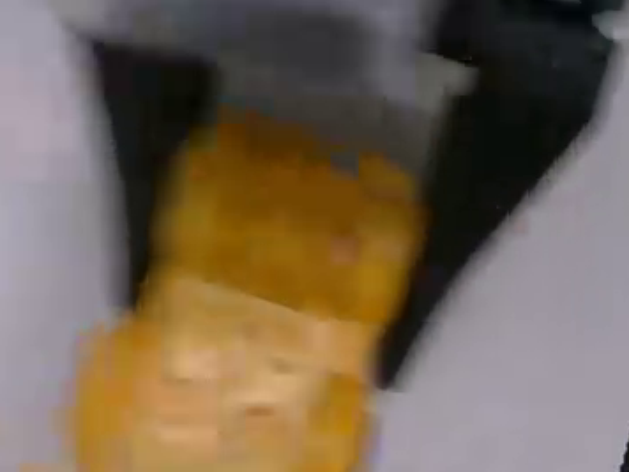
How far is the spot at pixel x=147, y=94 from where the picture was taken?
13.3 cm
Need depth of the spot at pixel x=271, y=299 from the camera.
14.1 cm
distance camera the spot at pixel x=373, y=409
17.3 cm
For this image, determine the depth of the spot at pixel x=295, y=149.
15.0 cm
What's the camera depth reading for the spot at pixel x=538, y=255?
19.4 cm
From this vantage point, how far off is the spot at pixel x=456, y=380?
17.8 cm
